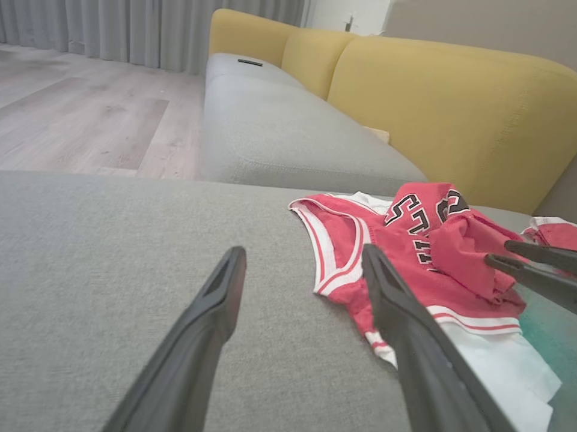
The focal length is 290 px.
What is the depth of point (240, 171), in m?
0.621
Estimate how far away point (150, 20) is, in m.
2.883
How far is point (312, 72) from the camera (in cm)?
182.6
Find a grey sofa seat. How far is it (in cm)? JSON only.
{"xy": [281, 141], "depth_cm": 68.5}
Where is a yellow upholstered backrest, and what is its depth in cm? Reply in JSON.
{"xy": [482, 111], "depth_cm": 71.6}
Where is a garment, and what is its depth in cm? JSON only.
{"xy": [436, 237], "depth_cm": 29.3}
